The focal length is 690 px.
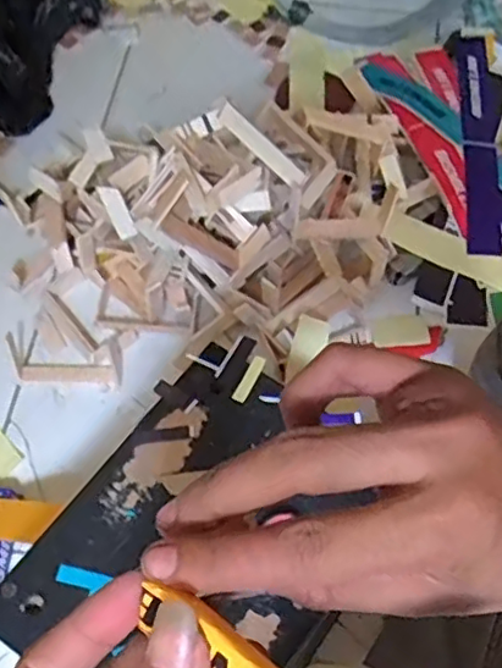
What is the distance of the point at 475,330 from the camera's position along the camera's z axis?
2.371ft

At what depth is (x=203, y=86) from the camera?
907 mm

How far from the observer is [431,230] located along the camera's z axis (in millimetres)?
752

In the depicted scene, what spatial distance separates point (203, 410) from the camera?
0.552 m

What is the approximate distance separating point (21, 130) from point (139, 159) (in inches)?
9.36

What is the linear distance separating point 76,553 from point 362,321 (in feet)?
1.250

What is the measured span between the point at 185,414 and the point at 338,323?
245 mm

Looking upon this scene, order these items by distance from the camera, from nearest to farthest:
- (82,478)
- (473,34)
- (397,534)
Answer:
1. (397,534)
2. (82,478)
3. (473,34)

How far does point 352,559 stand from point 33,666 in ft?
0.345

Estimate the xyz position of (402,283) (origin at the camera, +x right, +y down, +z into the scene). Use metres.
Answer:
(0.164, -0.047, 0.749)

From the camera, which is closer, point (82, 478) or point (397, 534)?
point (397, 534)

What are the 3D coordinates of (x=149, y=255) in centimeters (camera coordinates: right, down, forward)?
(-9.5, -6.7, 71.9)

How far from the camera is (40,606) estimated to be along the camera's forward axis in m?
0.478

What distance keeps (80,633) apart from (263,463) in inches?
3.02

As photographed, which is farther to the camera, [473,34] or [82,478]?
[473,34]

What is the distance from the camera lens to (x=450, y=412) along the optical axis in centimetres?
19.9

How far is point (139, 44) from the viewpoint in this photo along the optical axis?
37.74 inches

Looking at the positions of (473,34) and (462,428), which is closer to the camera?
(462,428)

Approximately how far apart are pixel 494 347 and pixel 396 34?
0.539m

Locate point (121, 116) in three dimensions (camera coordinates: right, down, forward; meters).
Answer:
(-0.148, -0.245, 0.913)

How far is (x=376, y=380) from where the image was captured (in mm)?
226

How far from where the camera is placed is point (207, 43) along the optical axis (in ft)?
3.103

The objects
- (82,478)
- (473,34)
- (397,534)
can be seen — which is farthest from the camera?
(473,34)
